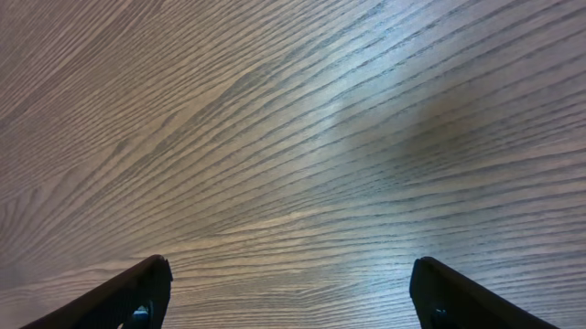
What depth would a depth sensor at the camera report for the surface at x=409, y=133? 203 millimeters
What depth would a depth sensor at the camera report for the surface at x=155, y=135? 283 millimeters
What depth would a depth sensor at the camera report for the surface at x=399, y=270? 232 millimeters
